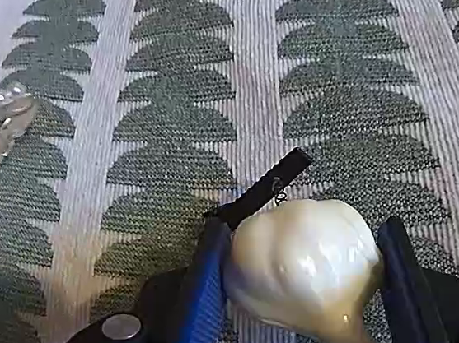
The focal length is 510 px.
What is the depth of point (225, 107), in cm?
17.3
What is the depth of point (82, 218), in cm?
15.5
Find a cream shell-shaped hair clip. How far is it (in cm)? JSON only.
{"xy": [303, 277], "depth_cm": 9.5}
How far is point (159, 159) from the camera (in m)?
0.17
